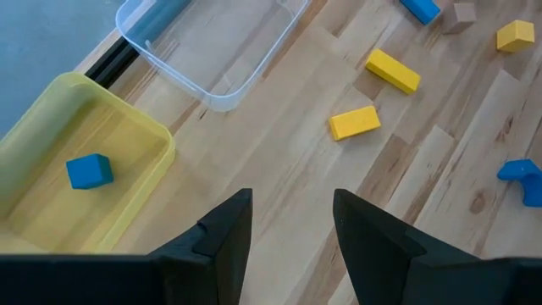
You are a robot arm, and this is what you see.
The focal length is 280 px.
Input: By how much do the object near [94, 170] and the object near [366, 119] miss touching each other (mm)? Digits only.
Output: 254
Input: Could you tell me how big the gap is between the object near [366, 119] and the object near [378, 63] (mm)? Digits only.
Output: 46
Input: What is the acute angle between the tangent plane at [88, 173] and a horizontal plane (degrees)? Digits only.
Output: 1
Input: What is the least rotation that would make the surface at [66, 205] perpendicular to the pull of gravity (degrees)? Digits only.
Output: 0
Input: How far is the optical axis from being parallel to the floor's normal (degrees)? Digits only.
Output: 12
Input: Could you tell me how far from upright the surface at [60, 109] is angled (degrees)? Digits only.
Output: 1
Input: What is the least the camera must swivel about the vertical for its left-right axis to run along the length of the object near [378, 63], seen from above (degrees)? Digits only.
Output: 31
